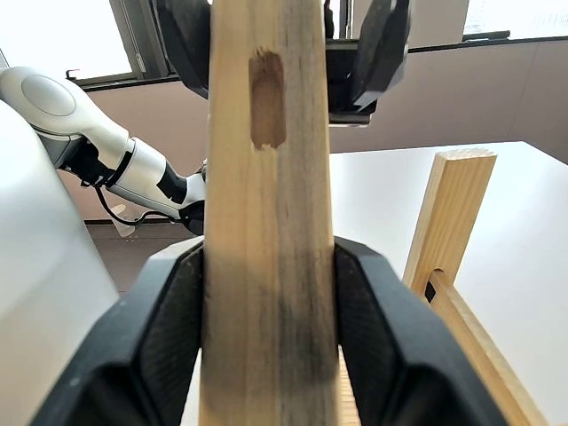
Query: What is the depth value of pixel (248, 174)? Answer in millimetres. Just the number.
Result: 88
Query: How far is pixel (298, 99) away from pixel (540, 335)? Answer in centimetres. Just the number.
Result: 40.2
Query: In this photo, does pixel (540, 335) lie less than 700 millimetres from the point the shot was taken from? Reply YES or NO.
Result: YES
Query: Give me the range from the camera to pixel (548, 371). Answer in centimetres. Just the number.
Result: 27.5
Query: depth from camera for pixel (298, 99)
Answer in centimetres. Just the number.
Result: 9.2
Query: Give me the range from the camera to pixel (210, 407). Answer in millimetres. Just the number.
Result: 78
